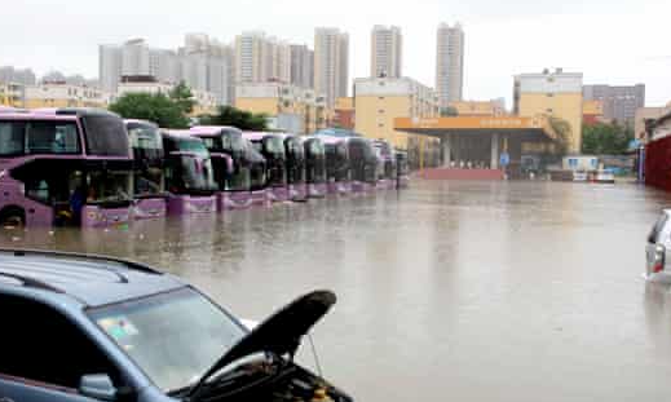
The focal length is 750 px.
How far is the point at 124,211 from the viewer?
24306 mm

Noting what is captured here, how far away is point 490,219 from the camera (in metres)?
29.9

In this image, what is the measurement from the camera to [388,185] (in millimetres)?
60996

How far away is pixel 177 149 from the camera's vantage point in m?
29.5

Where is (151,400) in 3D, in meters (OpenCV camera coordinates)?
(-1.06, 1.15, 4.27)

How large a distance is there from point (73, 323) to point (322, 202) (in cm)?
3631

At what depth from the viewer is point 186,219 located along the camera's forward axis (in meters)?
27.5

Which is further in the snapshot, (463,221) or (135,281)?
(463,221)

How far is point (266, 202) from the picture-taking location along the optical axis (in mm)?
36910

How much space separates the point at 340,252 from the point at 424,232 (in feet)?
20.3

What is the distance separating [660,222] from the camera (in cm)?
1404

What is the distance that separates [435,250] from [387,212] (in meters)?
13.8

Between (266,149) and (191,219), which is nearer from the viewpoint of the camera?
(191,219)

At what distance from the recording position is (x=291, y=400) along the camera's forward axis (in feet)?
16.0

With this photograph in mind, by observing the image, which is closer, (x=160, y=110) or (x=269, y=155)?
(x=269, y=155)

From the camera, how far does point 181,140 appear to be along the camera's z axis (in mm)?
29793

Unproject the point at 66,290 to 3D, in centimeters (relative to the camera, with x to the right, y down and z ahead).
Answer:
(-172, 57, 472)

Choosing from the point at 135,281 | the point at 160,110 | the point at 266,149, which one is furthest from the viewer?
the point at 160,110

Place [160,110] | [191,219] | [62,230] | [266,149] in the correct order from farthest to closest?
[160,110], [266,149], [191,219], [62,230]

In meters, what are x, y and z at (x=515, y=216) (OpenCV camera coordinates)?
(7.48, 0.66, 31.58)

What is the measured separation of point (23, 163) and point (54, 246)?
5.07 m

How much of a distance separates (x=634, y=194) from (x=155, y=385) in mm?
53321

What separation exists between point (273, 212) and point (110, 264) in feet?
86.6
